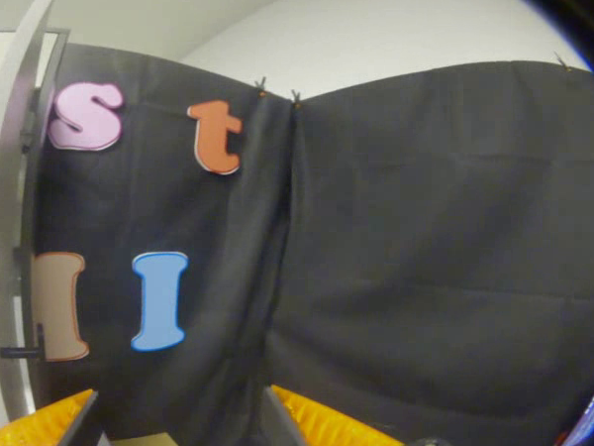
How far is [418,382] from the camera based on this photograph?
68.9cm

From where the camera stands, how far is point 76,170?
0.63 metres

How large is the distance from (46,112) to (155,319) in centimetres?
65.0

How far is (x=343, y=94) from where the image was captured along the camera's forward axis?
1.02m

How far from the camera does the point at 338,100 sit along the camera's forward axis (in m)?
1.03

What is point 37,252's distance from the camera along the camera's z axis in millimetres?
539

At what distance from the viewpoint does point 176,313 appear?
794mm

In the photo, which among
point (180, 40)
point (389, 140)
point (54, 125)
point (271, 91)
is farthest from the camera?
point (180, 40)

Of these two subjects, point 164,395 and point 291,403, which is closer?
point 291,403

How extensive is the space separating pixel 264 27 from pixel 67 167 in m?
1.85

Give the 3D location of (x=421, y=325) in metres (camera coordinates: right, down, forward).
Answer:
(0.335, 0.267, 0.733)

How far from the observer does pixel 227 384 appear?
0.91 meters

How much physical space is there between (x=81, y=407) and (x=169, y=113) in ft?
2.97

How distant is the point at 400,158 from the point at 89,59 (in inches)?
37.08

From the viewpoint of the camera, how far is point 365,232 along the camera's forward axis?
88.2 cm

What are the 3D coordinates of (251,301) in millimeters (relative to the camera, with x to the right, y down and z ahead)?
(-134, 277, 956)

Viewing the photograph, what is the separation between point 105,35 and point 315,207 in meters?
2.33

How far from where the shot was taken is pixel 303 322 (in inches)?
36.08

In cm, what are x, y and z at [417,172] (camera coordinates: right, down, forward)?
(34.0, -15.8, 82.8)

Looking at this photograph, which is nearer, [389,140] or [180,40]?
[389,140]

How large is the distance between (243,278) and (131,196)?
1.341 feet

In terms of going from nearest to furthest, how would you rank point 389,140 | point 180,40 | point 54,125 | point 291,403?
point 291,403
point 54,125
point 389,140
point 180,40
